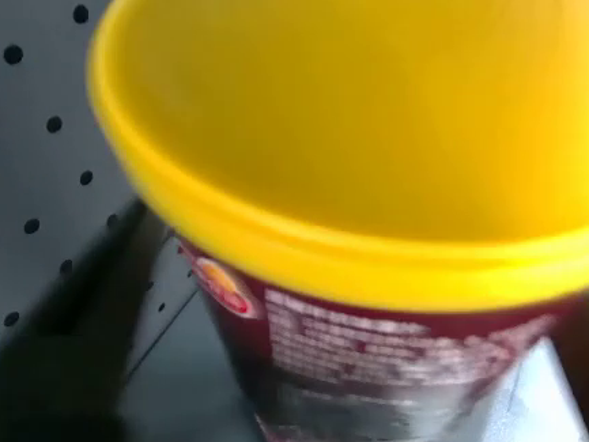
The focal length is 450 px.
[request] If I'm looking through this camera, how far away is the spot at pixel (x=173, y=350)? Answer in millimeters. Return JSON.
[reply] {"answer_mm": 218}
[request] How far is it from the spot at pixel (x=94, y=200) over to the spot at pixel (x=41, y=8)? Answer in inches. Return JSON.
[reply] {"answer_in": 2.6}
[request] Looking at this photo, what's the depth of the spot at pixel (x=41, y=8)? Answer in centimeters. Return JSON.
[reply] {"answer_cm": 12.6}
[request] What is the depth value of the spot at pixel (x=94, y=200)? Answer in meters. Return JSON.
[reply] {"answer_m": 0.167}
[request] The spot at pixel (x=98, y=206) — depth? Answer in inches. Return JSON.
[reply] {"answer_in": 6.7}
